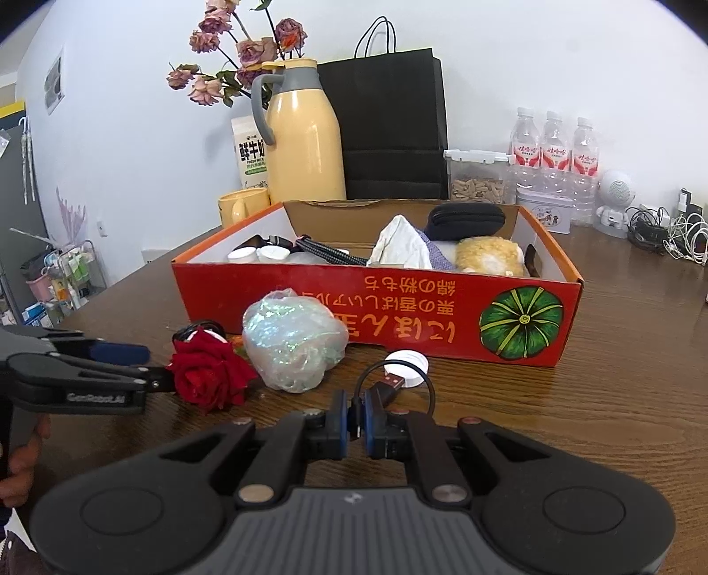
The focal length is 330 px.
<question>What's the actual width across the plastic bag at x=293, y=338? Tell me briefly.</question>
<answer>2.5 in or so.</answer>
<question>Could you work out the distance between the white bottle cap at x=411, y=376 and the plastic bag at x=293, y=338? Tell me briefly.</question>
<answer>roughly 3.1 in</answer>
